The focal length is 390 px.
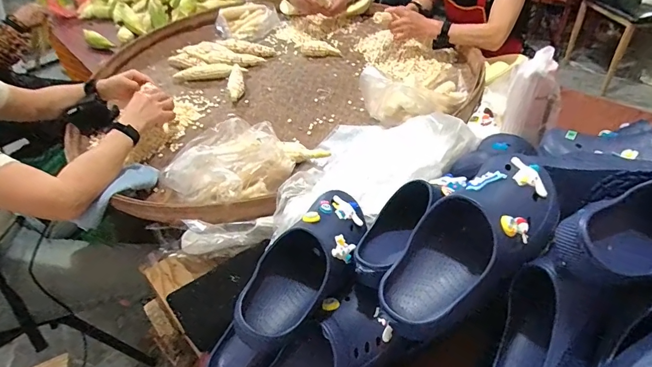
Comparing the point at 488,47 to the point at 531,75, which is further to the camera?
the point at 488,47

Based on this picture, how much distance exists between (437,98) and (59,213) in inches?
38.59

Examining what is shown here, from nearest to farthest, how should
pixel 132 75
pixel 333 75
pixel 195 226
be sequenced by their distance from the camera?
1. pixel 195 226
2. pixel 132 75
3. pixel 333 75

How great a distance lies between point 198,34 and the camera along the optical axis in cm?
172.1

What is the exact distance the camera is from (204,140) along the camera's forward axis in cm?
89.6

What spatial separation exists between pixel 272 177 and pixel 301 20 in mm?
922

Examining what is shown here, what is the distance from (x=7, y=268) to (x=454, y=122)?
3.370 ft

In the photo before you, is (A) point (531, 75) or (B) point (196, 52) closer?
(A) point (531, 75)

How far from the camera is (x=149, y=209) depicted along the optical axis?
0.78m

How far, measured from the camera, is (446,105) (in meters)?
0.99

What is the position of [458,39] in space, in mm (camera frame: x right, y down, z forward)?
(404, -436, 1195)

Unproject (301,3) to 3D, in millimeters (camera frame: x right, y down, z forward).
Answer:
(-90, -667, 1456)

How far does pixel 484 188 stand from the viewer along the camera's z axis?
492 mm

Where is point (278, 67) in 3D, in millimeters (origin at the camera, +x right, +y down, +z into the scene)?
(-162, -392, 1325)

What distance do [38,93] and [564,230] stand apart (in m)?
1.33

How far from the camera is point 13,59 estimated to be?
4.858 feet

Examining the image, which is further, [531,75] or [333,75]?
[333,75]

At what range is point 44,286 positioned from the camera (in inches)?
36.38

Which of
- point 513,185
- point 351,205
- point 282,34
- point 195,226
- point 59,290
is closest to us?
point 513,185

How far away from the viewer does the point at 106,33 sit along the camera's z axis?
2289 mm

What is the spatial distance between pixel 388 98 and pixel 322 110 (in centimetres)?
26.1

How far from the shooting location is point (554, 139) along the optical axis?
71.2 cm

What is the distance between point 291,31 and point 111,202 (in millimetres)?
1009
